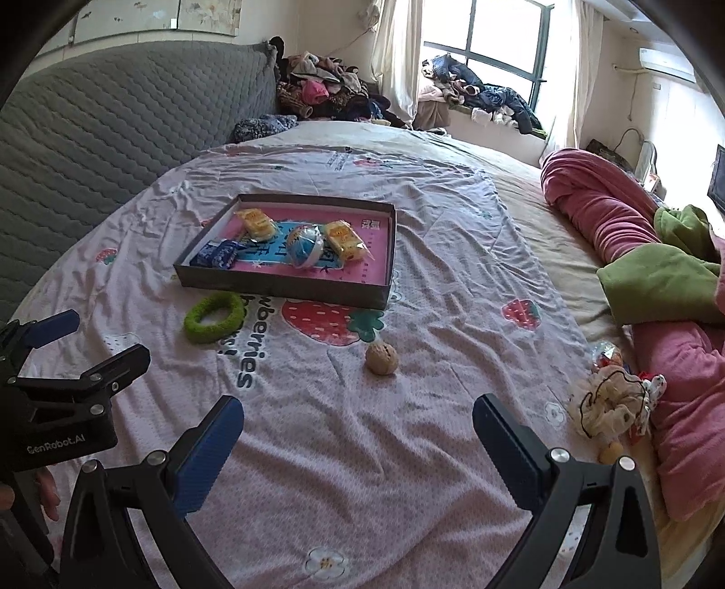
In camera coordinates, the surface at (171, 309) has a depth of 30.0 cm.
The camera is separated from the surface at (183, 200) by 50.6 cm.
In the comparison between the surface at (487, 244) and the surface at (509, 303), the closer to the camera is the surface at (509, 303).
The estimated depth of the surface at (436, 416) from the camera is 22.9 cm.
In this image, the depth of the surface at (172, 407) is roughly 21.1 cm.
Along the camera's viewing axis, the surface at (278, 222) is 44.7 cm out.
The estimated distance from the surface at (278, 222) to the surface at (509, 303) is 39.2 cm.
